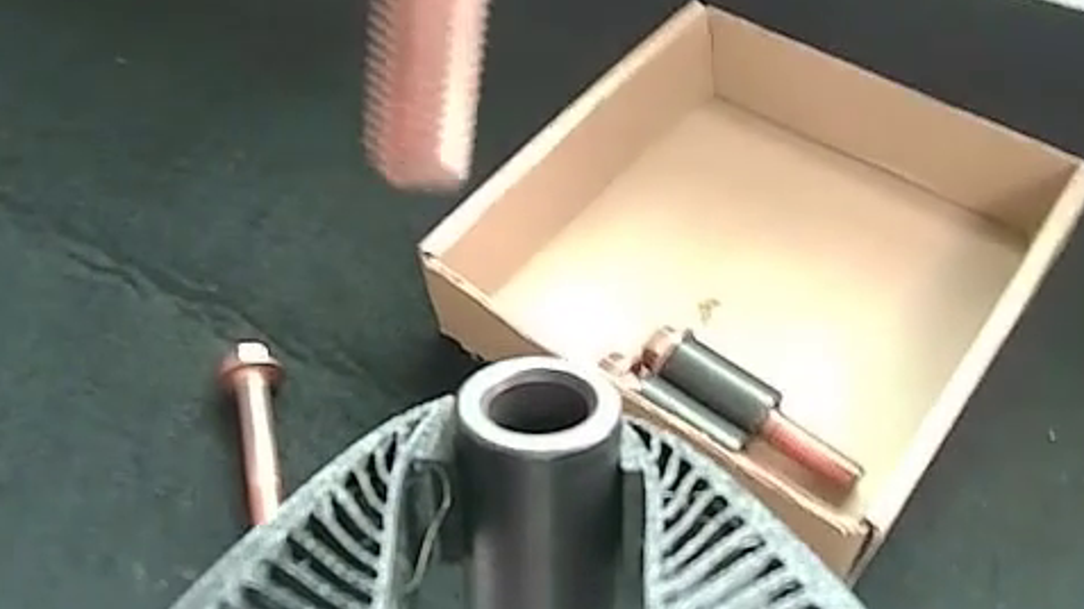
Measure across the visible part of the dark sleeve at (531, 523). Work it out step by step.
Actual size: about 1.8 cm
Opposite edges: (467, 523), (621, 523)
Apparent size = 621 - 467 = 154 px
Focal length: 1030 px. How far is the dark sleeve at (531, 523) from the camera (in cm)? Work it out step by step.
Distance = focal length * actual size / apparent size = 1030 * 1.8 / 154 = 12.0 cm
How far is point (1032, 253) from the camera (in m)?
0.308
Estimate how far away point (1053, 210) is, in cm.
31.6
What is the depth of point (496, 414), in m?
0.124
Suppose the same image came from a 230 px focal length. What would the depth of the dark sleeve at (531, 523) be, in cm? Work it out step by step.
Distance = focal length * actual size / apparent size = 230 * 1.8 / 154 = 2.7 cm
